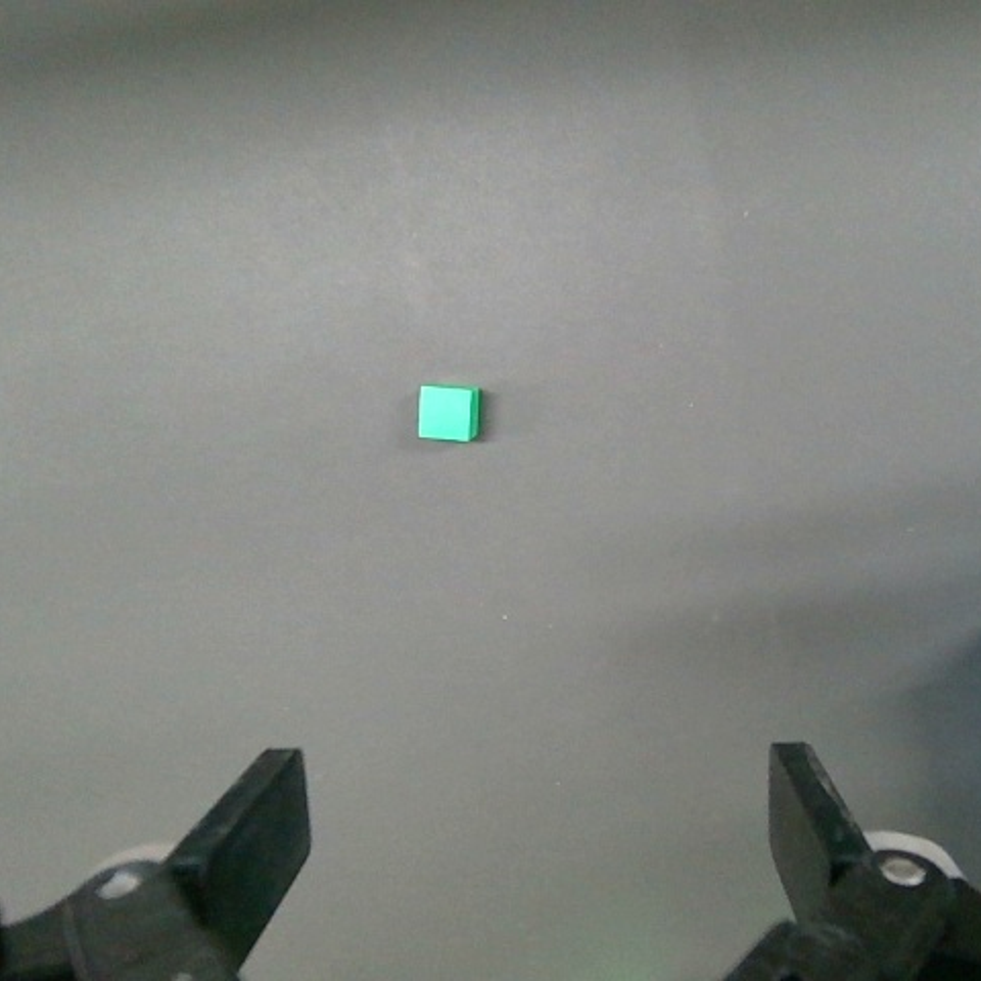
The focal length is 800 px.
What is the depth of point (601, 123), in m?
0.534
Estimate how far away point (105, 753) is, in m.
0.640
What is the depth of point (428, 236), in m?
0.552
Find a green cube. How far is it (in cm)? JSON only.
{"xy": [450, 409], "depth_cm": 54.7}
